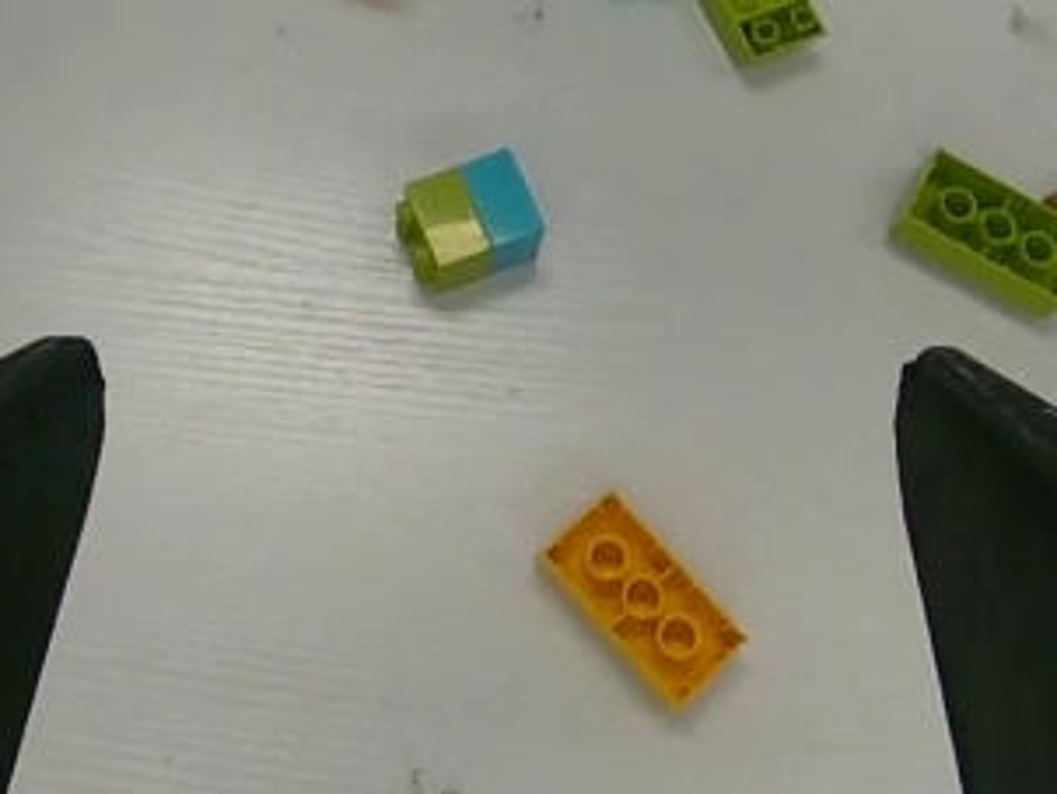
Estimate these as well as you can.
If the lime green brick at pixel column 960, row 222 is nudged a bit to the left in the camera view, does the horizontal gap between it and the yellow-orange lego at pixel column 617, row 571 shrink? Answer: yes
Slicing the image top to bottom at a point between the lime green brick at pixel column 960, row 222 and the yellow-orange lego at pixel column 617, row 571, would the yellow-orange lego at pixel column 617, row 571 be in the right or left half? Answer: left
